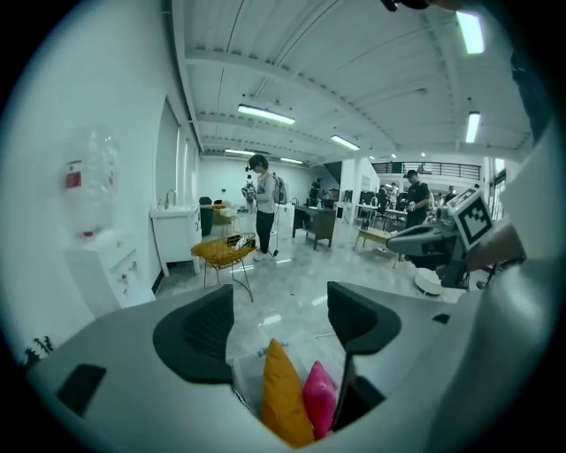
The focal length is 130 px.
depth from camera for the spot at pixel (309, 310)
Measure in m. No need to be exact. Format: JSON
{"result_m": 1.05}
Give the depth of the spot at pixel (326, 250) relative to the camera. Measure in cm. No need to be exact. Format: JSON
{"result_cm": 235}
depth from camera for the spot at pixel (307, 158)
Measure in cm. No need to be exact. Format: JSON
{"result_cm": 534}
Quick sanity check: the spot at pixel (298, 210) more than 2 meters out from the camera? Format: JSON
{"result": true}
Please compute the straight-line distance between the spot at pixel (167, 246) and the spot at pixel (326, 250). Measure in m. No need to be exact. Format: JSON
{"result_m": 2.41}
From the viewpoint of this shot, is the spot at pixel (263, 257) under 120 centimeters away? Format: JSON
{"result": false}
